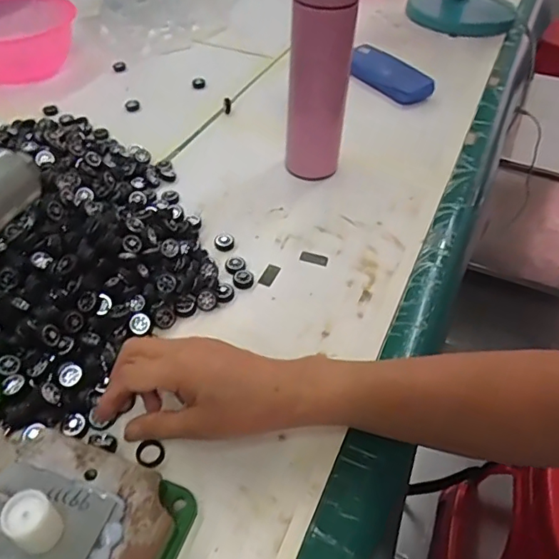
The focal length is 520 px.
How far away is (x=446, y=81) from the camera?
784mm

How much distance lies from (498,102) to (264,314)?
531 mm

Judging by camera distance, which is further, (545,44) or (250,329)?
(545,44)

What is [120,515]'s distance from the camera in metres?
0.319

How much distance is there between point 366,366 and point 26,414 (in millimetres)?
252

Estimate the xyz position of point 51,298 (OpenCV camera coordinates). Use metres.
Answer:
(-0.188, 0.016, 0.423)

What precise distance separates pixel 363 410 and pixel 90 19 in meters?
0.830

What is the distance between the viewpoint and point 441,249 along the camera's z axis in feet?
1.757

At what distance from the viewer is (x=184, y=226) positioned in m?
0.519

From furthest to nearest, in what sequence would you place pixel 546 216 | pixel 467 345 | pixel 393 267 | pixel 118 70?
pixel 467 345 → pixel 546 216 → pixel 118 70 → pixel 393 267

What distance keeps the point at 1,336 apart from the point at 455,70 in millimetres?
752

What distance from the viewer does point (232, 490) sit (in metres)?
0.364

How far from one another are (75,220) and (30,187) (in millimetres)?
263

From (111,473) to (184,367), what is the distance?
0.270 feet

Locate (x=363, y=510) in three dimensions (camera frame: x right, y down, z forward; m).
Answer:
(0.058, 0.158, 0.357)

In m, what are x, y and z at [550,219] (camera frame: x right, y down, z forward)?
(0.752, -0.166, 1.455)

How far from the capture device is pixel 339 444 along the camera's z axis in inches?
14.96

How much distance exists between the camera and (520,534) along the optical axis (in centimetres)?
87.7

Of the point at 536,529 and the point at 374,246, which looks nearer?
the point at 374,246

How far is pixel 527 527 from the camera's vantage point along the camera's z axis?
2.831 feet

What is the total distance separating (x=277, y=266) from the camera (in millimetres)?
510

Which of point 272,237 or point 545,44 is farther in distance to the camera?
point 545,44

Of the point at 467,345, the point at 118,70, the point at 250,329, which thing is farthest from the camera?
the point at 467,345
